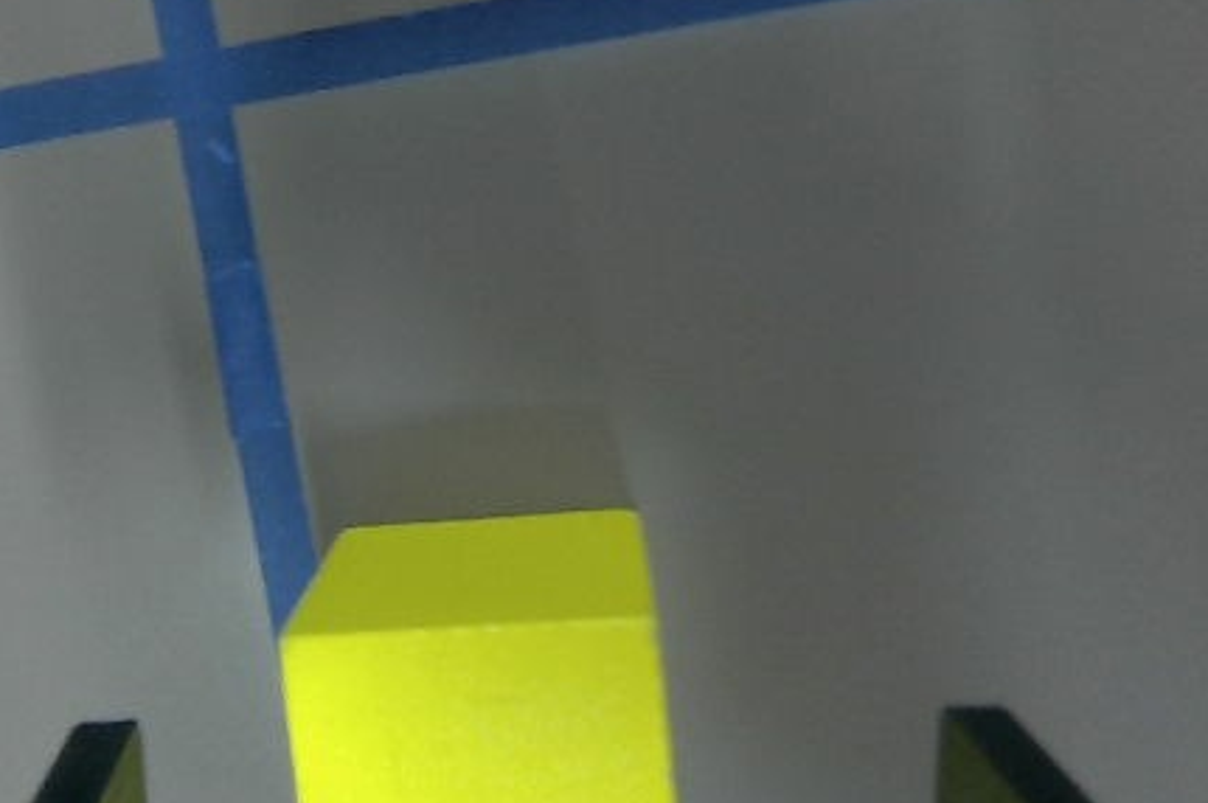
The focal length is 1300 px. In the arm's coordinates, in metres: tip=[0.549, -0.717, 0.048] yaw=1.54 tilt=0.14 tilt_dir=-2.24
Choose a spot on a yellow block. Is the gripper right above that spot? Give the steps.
Yellow block: pixel (481, 751)
Spot straight below the gripper: (534, 734)
Offset right in the picture ≈ -0.007 m
Offset up in the picture ≈ -0.003 m
Picture right, in the arm's axes = (cos(yaw), sin(yaw)) = (cos(1.54), sin(1.54)) = (0.031, 1.000)
Picture up, in the arm's axes = (-sin(yaw), cos(yaw)) = (-1.000, 0.031)
Move = offset right × picture right + offset up × picture up = -0.007 × (0.031, 1.000) + (-0.003) × (-1.000, 0.031) = (0.003, -0.007) m
Goal = tip + move = (0.549, -0.717) + (0.003, -0.007) = (0.552, -0.724) m
Length of the move = √(0.003² + (-0.007)²) = 0.008 m
Lined up (within 0.02 m)? 0.008 < 0.02, so yes
